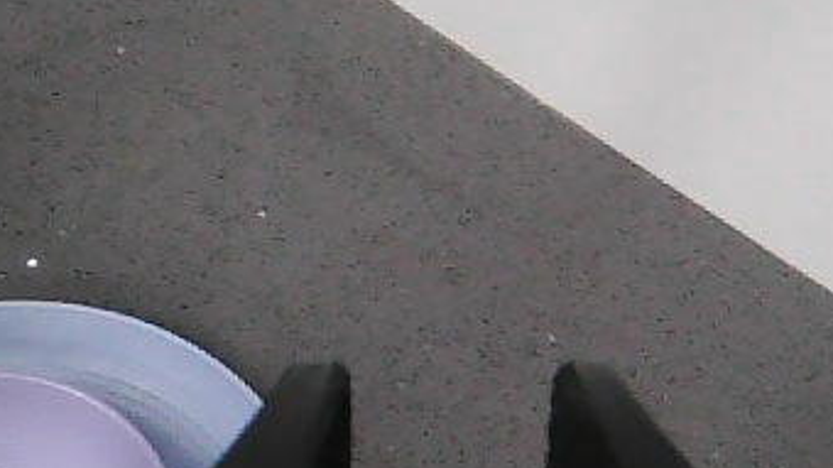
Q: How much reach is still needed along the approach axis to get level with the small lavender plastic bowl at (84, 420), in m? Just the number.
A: 0.298
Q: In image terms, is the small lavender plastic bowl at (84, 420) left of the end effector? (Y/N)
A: Y
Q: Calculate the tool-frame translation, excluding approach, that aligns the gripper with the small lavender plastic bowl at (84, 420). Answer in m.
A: left by 0.141, then down by 0.190
